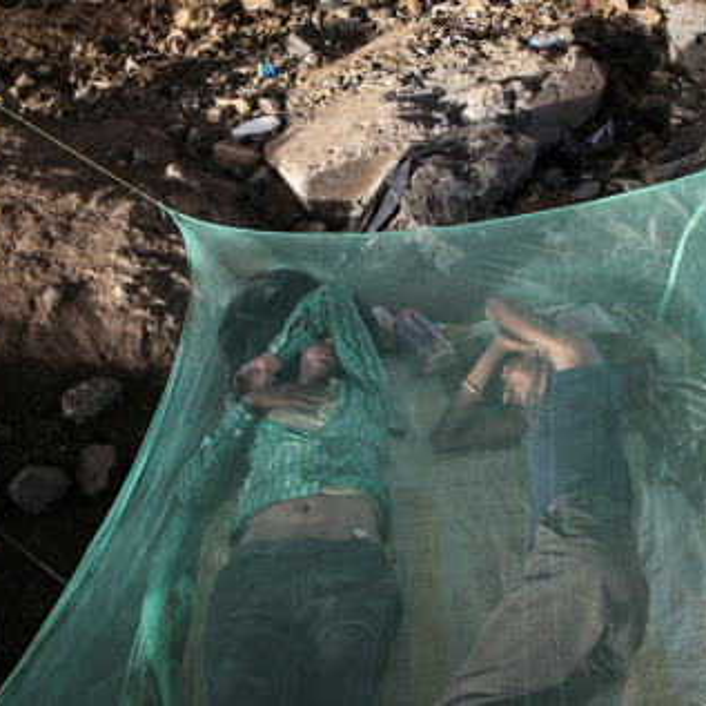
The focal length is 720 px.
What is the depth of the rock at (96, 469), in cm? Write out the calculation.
Edges: (95, 443), (95, 496)
Real size ≈ 16.9 cm
Apparent size = 496 − 443 = 53 px
Depth = focal length × real size ÷ apparent size = 720 × 16.9 ÷ 53 = 229.6 cm
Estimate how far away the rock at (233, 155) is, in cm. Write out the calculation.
Edges: (212, 148), (259, 164)
Real size ≈ 22.5 cm
Apparent size = √((259 − 212)² + (164 − 148)²) = 50 px
Depth = focal length × real size ÷ apparent size = 720 × 22.5 ÷ 50 = 324.0 cm
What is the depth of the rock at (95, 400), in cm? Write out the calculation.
Edges: (60, 414), (121, 382)
Real size ≈ 22.8 cm
Apparent size = √((121 − 60)² + (414 − 382)²) = 69 px
Depth = focal length × real size ÷ apparent size = 720 × 22.8 ÷ 69 = 237.9 cm
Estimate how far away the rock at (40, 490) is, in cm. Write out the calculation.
Edges: (7, 488), (71, 488)
Real size ≈ 19.8 cm
Apparent size = 71 − 7 = 64 px
Depth = focal length × real size ÷ apparent size = 720 × 19.8 ÷ 64 = 222.8 cm
